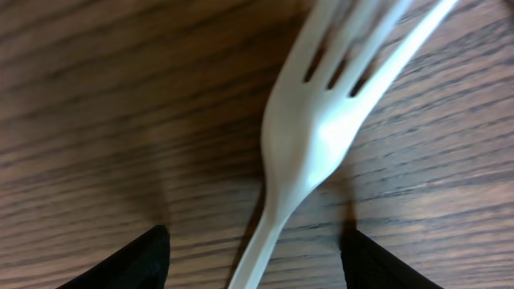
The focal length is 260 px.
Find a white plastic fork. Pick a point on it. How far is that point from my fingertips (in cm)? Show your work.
Where the fingertips would meet: pixel (255, 237), depth ≈ 9.5 cm
White plastic fork: pixel (315, 116), depth ≈ 7.0 cm
Ahead = object depth - fingertip depth = 7.0 - 9.5 = -2.5 cm
Right of the fingertips ≈ 1.6 cm
Down from the fingertips ≈ -4.1 cm
Distance = sqrt(ahead^2 + right^2 + down^2) = sqrt((-2.5)^2 + 1.6^2 + (-4.1)^2) = 5.1 cm
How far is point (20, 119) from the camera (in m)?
0.09
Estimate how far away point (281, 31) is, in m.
0.07
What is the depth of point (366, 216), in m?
0.09
